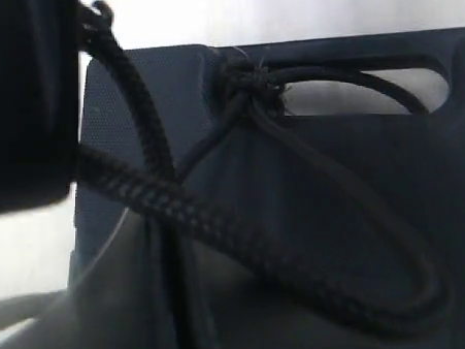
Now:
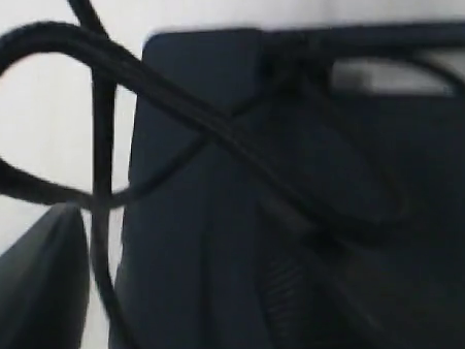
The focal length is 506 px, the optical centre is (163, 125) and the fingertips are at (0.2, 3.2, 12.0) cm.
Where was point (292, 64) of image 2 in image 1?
[244, 87]
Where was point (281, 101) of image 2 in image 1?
[236, 129]
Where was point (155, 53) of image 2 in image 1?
[97, 78]
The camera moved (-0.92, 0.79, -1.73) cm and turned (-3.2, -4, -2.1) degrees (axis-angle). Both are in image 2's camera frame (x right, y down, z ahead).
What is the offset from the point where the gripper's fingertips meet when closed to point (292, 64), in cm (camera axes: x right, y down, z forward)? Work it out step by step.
Same point in image 1: (244, 87)
Lens distortion: small
With the camera's turn undone = (244, 87) rotated by (3.2, 4, 2.1) degrees = (283, 61)
Parallax in x = 283 - 292 = -9 px, too small to triangulate
Estimated depth ≈ 24.7 cm
Right of the camera = (x - centre x) · depth / focal length = (292 - 163) · 24.7 / 506 = 6.3 cm
Down from the camera = (y - centre y) · depth / focal length = (64 - 125) · 24.7 / 506 = -3.0 cm
Offset = (right, down, depth) - fingertips = (6.3, -3.0, 24.7) - (0.2, 3.2, 12.0) = (6.1, -6.2, 12.7) cm
Between the fingers? no
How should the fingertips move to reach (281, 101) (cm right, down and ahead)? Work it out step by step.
Same point in image 1: (236, 129)
Lens distortion: small
With the camera's turn undone = (236, 129) rotated by (3.2, 4, 2.1) degrees = (273, 104)
Parallax in x = 273 - 281 = -8 px, too small to triangulate
Estimated depth ≈ 24.8 cm
Right of the camera = (x - centre x) · depth / focal length = (281 - 163) · 24.8 / 506 = 5.8 cm
Down from the camera = (y - centre y) · depth / focal length = (101 - 125) · 24.8 / 506 = -1.2 cm
Offset = (right, down, depth) - fingertips = (5.8, -1.2, 24.8) - (0.2, 3.2, 12.0) = (5.6, -4.4, 12.8) cm
Between the fingers? no
